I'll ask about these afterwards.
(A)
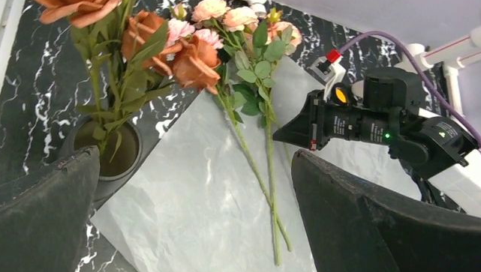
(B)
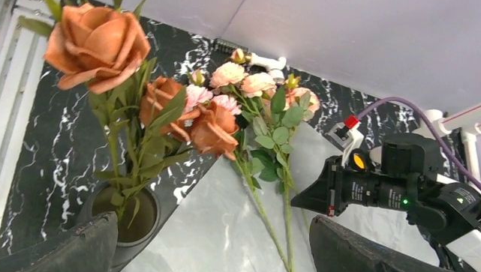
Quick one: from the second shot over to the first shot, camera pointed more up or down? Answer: down
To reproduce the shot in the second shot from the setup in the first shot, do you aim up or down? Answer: up
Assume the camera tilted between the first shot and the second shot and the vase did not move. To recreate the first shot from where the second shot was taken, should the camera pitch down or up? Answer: down
